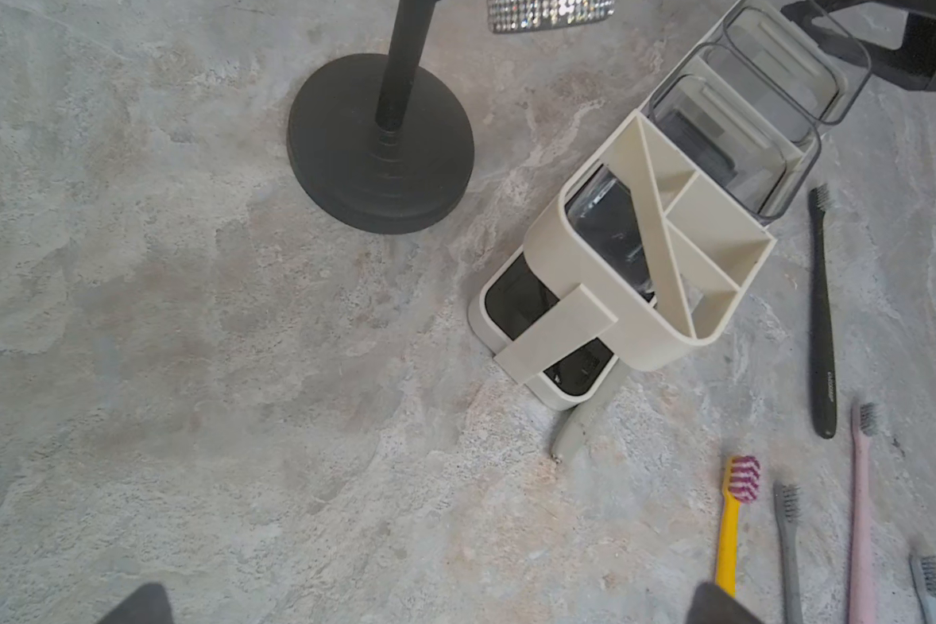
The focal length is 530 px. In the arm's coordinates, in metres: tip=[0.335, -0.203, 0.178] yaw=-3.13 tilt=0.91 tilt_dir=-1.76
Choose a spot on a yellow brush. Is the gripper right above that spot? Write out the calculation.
Yellow brush: at (742, 474)
Going straight down, the gripper lands at: (343, 570)
Error right in the image: about 0.212 m
Error up in the image: about 0.041 m
Image right, in the arm's axes = (cos(yaw), sin(yaw)) = (cos(-3.13), sin(-3.13)) = (-1.000, -0.012)
Image up, in the arm's axes = (-sin(yaw), cos(yaw)) = (0.012, -1.000)
Move = error right * image right + error up * image up = 0.212 * (-1.000, -0.012) + 0.041 * (0.012, -1.000) = (-0.212, -0.044) m
New position = tip + move = (0.335, -0.203) + (-0.212, -0.044) = (0.123, -0.247) m
Length of the move = sqrt((-0.212)^2 + (-0.044)^2) = 0.217 m
Lined up (within 0.02 m)? 0.217 >= 0.02, so no
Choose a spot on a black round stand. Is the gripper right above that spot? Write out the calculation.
Black round stand: at (382, 180)
Going straight down, the gripper lands at: (343, 570)
Error right in the image: about 0.008 m
Error up in the image: about 0.186 m
Image right, in the arm's axes = (cos(yaw), sin(yaw)) = (cos(-3.13), sin(-3.13)) = (-1.000, -0.012)
Image up, in the arm's axes = (-sin(yaw), cos(yaw)) = (0.012, -1.000)
Move = error right * image right + error up * image up = 0.008 * (-1.000, -0.012) + 0.186 * (0.012, -1.000) = (-0.006, -0.186) m
New position = tip + move = (0.335, -0.203) + (-0.006, -0.186) = (0.329, -0.389) m
Length of the move = sqrt((-0.006)^2 + (-0.186)^2) = 0.186 m
Lined up (within 0.02 m)? 0.186 >= 0.02, so no
